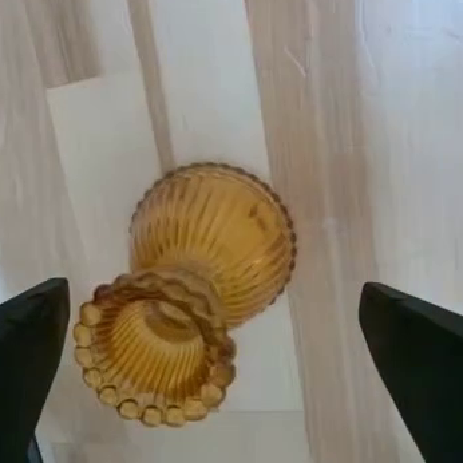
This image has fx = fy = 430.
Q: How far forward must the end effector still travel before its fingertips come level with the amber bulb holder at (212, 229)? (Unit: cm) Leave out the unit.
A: 3.6
